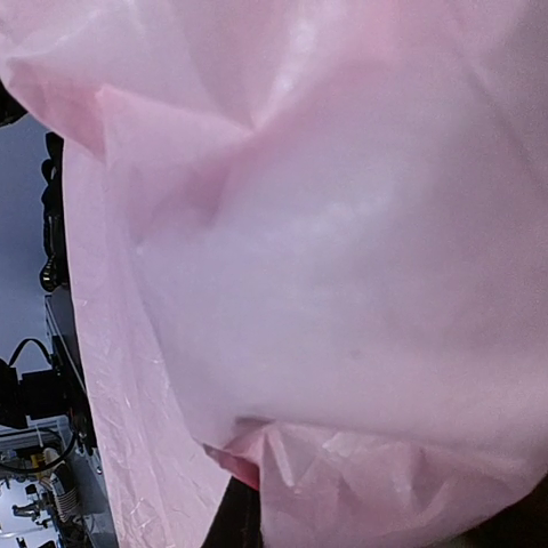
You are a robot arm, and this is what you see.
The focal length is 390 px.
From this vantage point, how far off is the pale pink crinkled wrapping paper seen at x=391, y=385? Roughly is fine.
100 mm.
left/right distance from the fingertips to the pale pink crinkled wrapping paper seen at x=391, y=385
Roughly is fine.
33 mm to the right.
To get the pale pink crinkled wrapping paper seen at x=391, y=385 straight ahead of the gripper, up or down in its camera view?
Up.
